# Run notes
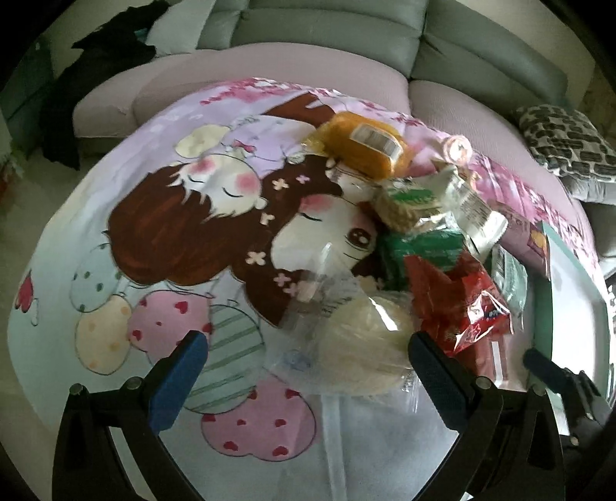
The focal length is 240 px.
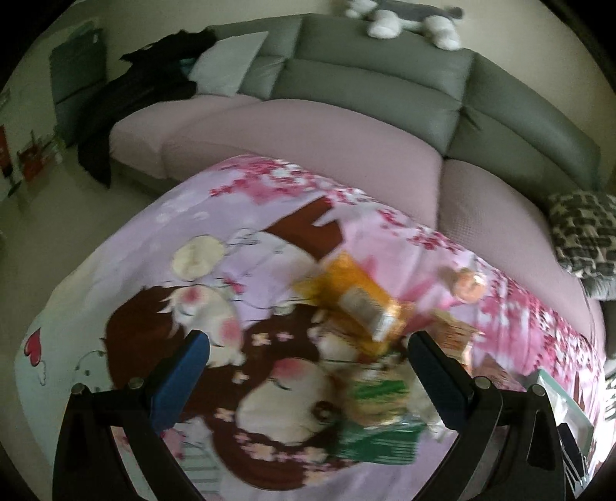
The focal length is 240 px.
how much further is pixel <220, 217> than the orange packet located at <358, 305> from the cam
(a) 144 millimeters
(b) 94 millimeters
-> b
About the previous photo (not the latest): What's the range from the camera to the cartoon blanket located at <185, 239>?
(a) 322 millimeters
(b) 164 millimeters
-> b
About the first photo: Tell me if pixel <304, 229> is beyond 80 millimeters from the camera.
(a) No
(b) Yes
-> b
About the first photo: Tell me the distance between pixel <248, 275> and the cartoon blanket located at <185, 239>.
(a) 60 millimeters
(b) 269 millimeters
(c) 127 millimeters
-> a
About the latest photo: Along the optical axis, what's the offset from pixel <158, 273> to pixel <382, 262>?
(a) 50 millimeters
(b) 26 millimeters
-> a
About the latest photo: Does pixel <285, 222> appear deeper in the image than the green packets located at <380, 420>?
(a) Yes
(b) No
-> a
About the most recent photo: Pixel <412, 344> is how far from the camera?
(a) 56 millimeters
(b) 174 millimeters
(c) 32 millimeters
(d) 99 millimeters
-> d
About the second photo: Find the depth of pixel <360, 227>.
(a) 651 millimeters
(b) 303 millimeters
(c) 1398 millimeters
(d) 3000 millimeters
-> b
